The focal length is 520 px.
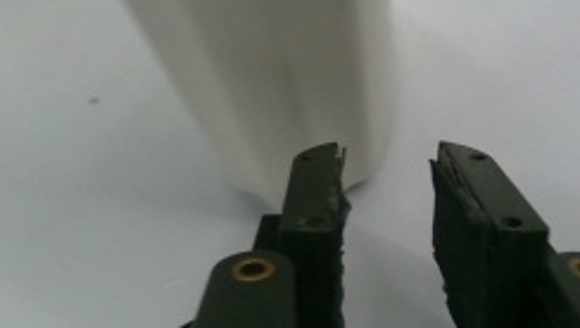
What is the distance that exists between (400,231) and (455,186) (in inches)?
2.11

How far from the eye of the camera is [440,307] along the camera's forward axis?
125mm

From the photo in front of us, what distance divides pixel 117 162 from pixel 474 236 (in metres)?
0.122

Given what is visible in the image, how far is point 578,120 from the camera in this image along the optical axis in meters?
0.141

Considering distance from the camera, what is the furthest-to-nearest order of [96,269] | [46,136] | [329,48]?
[46,136] → [96,269] → [329,48]

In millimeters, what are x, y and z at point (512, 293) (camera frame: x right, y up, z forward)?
(32, -18, 71)

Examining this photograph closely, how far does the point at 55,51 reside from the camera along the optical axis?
0.646ft

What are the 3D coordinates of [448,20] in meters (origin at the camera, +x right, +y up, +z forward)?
(0.053, 0.048, 0.168)

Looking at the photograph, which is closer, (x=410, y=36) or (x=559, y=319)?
(x=559, y=319)

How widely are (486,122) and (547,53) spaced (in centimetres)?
3.3

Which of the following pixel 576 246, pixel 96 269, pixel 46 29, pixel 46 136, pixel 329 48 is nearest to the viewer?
pixel 329 48

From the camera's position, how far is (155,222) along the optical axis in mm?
153

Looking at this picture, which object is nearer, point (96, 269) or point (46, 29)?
point (96, 269)

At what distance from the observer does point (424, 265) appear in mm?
130

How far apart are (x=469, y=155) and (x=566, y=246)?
56 mm

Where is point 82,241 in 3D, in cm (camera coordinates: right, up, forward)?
(-5.9, -2.2, 15.5)

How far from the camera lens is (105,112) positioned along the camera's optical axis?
17.7 centimetres

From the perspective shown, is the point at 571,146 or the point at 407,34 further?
the point at 407,34

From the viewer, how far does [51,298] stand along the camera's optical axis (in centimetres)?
14.8

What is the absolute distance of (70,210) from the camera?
6.33 inches

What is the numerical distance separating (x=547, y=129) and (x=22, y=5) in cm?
19.9

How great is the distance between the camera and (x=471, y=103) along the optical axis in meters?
0.151
